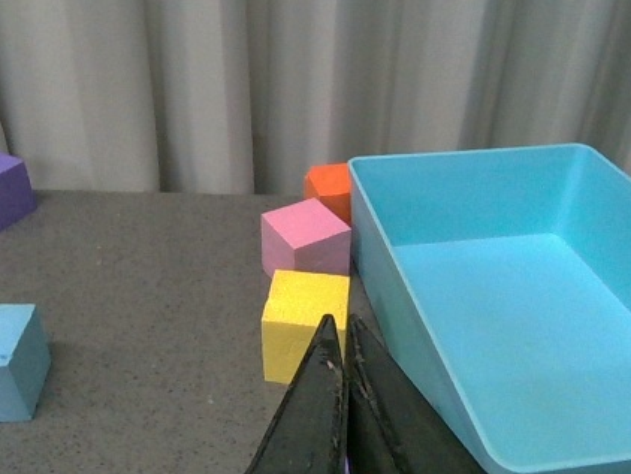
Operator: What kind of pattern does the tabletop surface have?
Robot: Fine dark speckles
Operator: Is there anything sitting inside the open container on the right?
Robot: No, the container looks empty.
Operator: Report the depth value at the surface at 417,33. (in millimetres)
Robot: 634 millimetres.
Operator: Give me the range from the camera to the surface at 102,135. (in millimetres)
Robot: 645 millimetres.
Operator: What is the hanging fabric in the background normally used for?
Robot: Covering windows or dividing a space
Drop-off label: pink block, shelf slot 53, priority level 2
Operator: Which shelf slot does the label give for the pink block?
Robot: The label gives shelf slot 53.
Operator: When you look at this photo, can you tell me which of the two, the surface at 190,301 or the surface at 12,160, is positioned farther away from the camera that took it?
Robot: The surface at 12,160.
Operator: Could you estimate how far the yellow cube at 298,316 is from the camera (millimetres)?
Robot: 426 millimetres.
